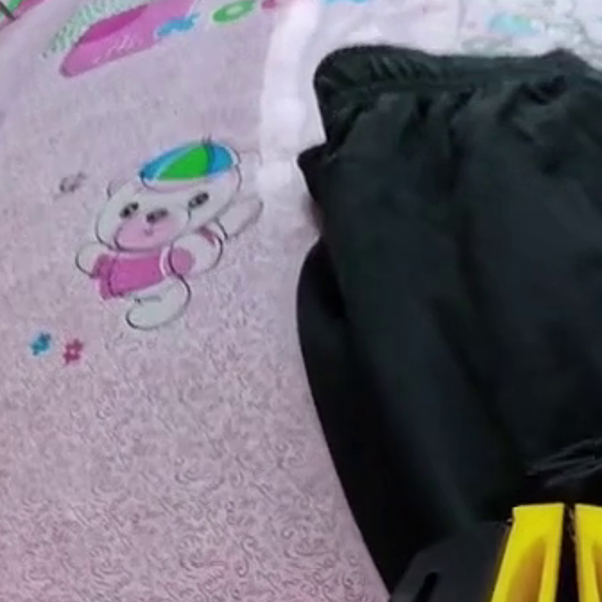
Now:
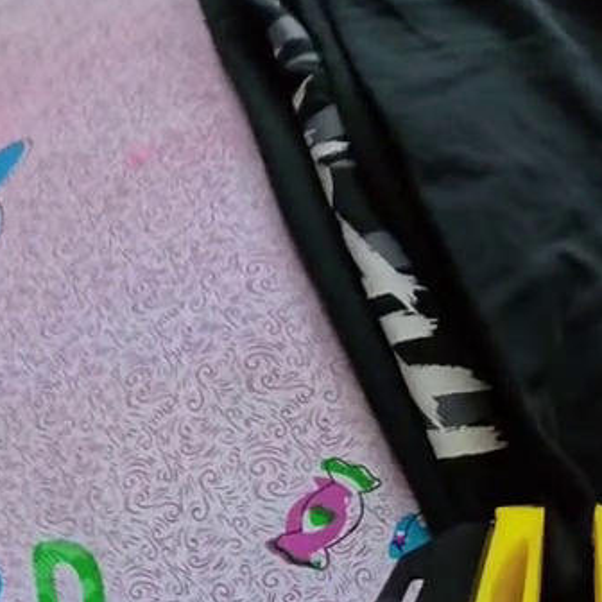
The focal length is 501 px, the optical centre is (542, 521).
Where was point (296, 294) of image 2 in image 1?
out of view
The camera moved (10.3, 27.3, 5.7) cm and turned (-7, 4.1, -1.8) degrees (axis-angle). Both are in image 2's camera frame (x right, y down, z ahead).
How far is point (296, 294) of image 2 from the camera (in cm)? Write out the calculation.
Same point in image 1: out of view, so can't triangulate
Estimated depth ≈ 15.3 cm
